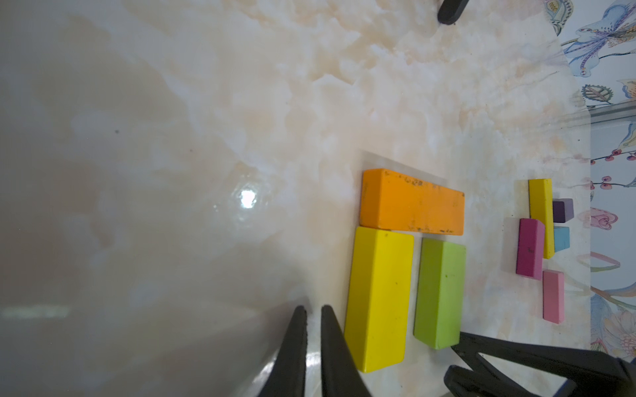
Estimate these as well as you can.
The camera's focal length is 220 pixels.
Question: What's the z-distance of the pink block at <553, 297> from the camera? Round it.
Answer: 12 inches.

Question: Is the lime green rectangular block at <440, 291>'s width under 0.6 inches? Write 1 for yes and 0 for no.
Answer: 0

Question: Order the magenta block at <529, 247> and the yellow rectangular block at <378, 298> by distance to the camera: which is closest?
Answer: The yellow rectangular block.

